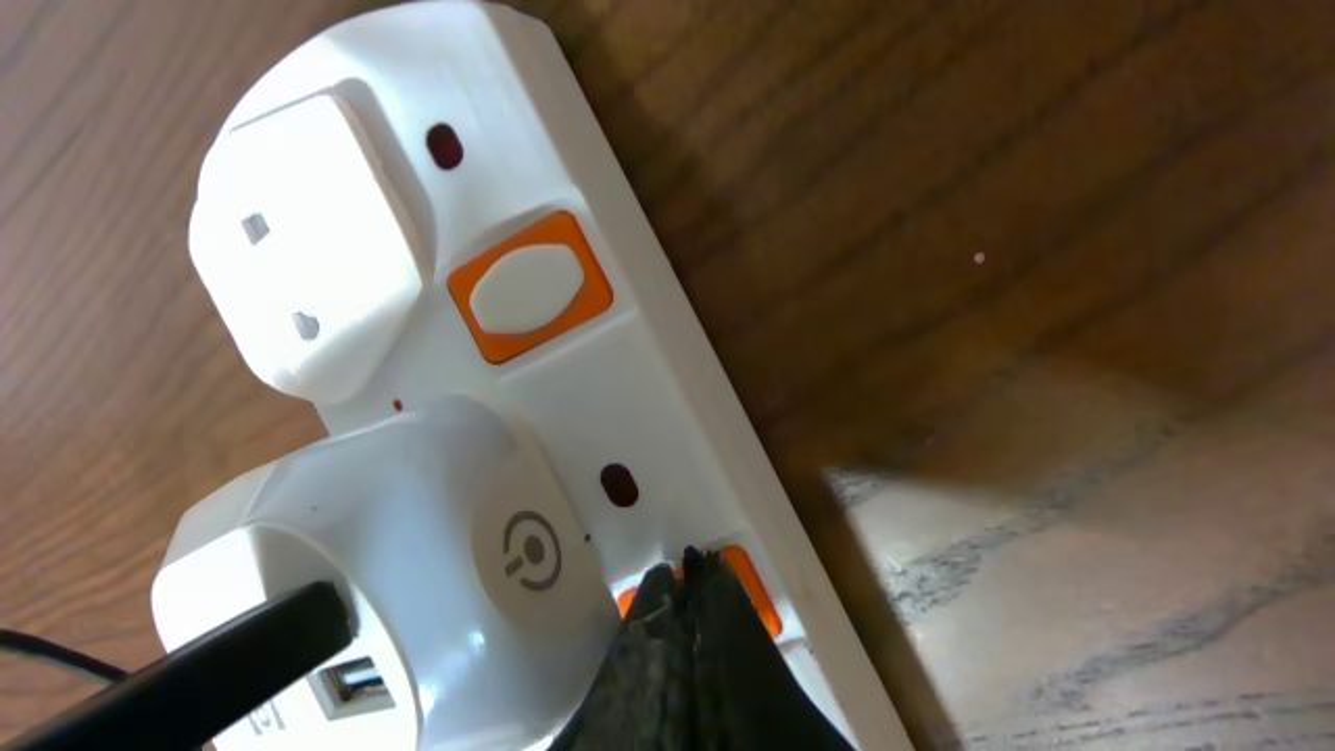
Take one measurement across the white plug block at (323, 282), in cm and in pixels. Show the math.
True size ≈ 4.3 cm
Opposite edges: (242, 125), (370, 373)
Size in the image = √((370 − 242)² + (373 − 125)²) = 279 px
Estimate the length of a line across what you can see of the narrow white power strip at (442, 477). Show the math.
True size ≈ 8.9 cm
Opposite edges: (157, 622), (708, 343)
Size in the image = √((708 − 157)² + (622 − 343)²) = 618 px
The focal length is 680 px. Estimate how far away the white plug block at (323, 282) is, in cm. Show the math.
Depth = focal length × true size / size in the image = 680 × 4.3 / 279 = 10.5 cm
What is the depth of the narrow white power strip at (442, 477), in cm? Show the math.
Depth = focal length × true size / size in the image = 680 × 8.9 / 618 = 9.8 cm
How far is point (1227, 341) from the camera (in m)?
0.082
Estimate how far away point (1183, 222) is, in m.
0.081
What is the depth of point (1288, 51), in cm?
7.4
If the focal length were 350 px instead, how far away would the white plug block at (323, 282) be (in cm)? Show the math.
Depth = focal length × true size / size in the image = 350 × 4.3 / 279 = 5.4 cm
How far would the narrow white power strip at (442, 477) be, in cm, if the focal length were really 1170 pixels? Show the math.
Depth = focal length × true size / size in the image = 1170 × 8.9 / 618 = 16.8 cm
